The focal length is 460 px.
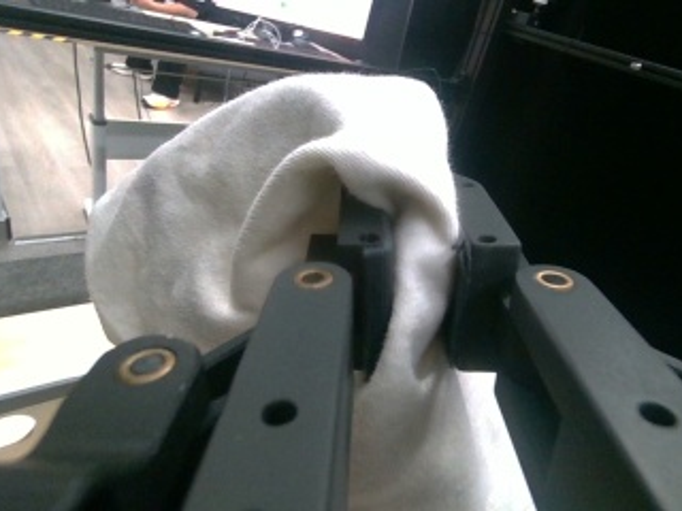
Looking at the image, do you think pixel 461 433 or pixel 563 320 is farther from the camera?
pixel 461 433

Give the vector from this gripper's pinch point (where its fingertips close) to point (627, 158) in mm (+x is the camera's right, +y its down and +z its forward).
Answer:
(676, -229, 951)

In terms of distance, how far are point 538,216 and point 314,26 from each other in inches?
42.92

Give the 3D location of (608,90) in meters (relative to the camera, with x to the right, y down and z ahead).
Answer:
(0.660, -0.408, 1.090)

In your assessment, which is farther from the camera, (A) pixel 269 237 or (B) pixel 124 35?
(B) pixel 124 35

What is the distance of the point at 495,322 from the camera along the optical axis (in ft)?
0.290

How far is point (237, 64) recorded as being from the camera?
1164 mm

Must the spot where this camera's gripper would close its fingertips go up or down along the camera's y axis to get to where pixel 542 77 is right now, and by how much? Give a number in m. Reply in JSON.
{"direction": "up", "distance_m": 0.497}

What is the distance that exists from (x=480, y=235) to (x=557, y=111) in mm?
1330

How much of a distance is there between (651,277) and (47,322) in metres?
1.155

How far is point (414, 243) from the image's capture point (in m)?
0.091

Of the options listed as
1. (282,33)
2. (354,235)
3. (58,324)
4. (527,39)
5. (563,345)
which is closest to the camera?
(563,345)

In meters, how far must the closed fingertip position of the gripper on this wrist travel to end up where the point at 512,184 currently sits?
1.386

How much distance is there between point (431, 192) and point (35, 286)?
1.658 metres

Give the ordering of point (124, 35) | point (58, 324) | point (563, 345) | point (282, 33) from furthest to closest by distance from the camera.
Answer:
point (282, 33), point (124, 35), point (58, 324), point (563, 345)

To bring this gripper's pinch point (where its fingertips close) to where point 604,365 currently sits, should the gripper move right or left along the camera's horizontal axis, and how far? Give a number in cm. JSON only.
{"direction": "right", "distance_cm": 2.2}

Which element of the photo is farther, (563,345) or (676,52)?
(676,52)

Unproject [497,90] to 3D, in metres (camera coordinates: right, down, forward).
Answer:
(0.490, -0.516, 1.411)

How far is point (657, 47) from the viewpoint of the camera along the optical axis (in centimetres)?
100.1

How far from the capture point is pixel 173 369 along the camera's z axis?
0.206ft

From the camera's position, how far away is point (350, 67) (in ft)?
4.624

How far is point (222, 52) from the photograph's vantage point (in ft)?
3.653

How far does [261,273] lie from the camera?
0.355 ft

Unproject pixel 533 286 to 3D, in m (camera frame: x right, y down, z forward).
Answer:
(0.033, 0.005, 0.077)

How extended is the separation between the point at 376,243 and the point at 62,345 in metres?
0.452

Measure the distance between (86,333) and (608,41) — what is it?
1.273 m

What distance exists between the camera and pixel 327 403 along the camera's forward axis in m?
0.055
